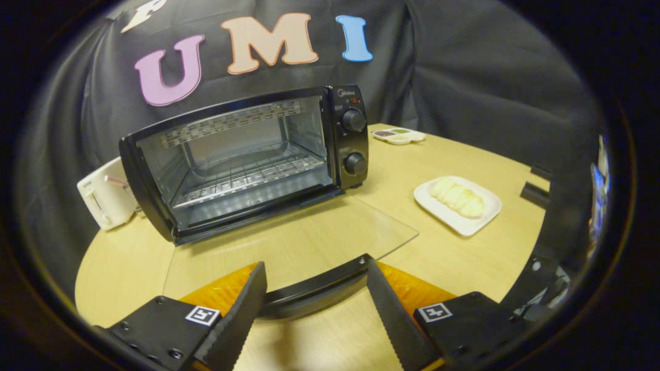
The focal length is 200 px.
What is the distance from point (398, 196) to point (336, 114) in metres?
0.19

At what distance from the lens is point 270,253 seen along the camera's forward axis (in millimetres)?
233

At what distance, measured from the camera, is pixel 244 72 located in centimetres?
58.0

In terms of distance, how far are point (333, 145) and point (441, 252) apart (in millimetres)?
226

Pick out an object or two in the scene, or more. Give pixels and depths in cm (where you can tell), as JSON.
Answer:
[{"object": "black handle", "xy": [315, 287], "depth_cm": 14.4}, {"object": "clear glass door", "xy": [290, 246]}, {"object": "white plate", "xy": [490, 206]}, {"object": "silver wire rack", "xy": [247, 182]}]

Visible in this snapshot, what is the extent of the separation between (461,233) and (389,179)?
0.710ft

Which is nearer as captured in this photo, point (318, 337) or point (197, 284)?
point (318, 337)

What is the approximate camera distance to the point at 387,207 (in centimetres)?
31.2

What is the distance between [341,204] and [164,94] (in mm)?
771

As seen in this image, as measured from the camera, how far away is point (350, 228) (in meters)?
0.27

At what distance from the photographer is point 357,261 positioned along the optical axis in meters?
0.17

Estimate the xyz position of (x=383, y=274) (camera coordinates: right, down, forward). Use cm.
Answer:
(3.6, 6.7, 11.7)

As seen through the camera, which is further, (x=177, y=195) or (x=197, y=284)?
(x=177, y=195)

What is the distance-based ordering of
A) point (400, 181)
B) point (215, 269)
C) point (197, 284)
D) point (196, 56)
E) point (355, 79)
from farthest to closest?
point (355, 79) → point (196, 56) → point (400, 181) → point (215, 269) → point (197, 284)

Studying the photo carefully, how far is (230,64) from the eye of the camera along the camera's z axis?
540 mm

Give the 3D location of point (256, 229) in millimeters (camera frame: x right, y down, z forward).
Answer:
(-113, 78, 290)

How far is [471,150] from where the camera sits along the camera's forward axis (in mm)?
524

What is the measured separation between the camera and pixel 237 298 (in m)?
0.09
